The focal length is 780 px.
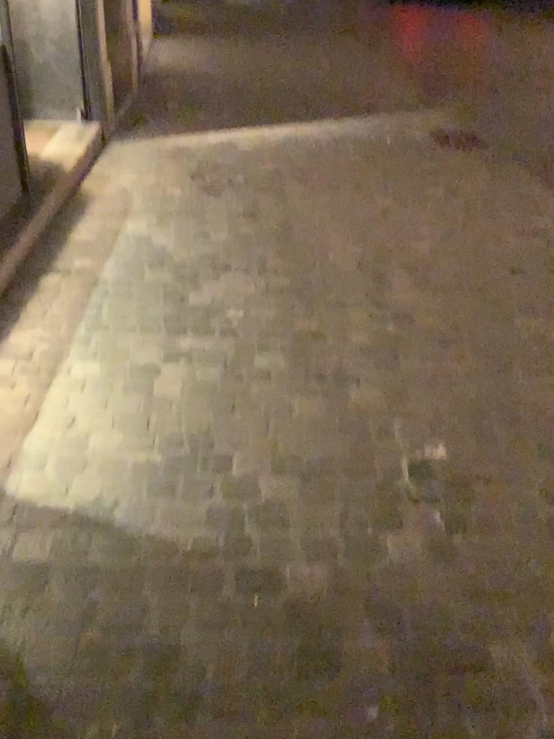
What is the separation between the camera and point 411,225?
13.2 ft

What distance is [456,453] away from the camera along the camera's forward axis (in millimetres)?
2269

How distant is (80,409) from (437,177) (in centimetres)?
320

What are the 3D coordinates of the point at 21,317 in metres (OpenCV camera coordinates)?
(-0.93, -0.19, 2.83)

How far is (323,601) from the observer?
68.8 inches

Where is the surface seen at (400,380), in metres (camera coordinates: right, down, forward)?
(0.41, 0.03, 2.62)

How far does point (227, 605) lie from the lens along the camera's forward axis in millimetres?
1721

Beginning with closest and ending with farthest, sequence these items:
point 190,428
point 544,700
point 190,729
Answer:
point 190,729, point 544,700, point 190,428

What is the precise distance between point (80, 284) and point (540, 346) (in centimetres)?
180

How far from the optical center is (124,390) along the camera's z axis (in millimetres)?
2441

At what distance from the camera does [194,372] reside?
2.58 meters

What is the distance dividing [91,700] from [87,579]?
324mm

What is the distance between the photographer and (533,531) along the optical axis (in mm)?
1995

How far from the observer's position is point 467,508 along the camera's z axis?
6.76 ft

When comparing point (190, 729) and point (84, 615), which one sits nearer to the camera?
point (190, 729)

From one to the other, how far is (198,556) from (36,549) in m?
0.38

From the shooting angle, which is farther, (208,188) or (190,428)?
(208,188)

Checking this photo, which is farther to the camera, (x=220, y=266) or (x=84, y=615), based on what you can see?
(x=220, y=266)

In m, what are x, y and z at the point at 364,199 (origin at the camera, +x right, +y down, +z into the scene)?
(0.48, -0.95, 4.34)

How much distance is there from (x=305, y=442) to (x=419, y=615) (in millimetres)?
673

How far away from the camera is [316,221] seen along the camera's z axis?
13.0 feet

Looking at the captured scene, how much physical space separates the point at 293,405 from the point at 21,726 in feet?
4.13

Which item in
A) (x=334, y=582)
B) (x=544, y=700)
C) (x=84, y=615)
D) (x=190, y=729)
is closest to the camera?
(x=190, y=729)
